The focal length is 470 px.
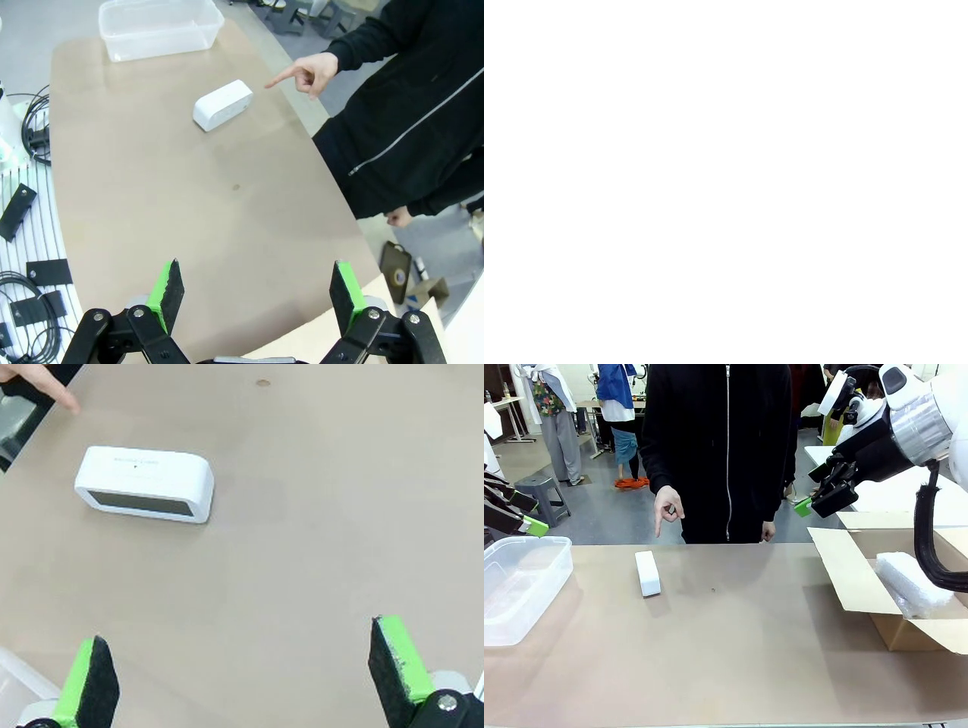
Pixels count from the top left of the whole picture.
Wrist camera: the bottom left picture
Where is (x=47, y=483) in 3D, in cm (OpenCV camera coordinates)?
(-23.6, -7.4, 53.6)

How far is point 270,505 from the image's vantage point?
497mm

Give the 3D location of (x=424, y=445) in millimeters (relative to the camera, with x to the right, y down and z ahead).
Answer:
(206, -109, 495)

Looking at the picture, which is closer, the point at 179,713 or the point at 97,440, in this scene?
the point at 179,713

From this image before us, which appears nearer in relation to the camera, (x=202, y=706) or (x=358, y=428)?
(x=202, y=706)

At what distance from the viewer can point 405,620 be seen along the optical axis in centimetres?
44.9

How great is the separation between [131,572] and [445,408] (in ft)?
1.33

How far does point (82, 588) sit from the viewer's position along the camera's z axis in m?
0.49

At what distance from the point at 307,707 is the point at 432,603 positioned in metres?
0.16

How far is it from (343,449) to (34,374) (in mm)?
343

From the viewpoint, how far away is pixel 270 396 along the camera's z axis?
0.53m

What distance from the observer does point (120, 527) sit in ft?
1.67

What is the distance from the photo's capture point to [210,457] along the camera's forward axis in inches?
20.47

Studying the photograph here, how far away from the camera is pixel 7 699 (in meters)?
0.47

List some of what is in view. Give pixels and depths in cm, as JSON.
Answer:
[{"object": "plain white rectangular clock", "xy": [146, 484], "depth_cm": 44.2}]

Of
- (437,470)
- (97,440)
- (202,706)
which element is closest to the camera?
(202,706)

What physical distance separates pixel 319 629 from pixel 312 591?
0.04m

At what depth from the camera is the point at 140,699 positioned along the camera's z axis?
456 mm
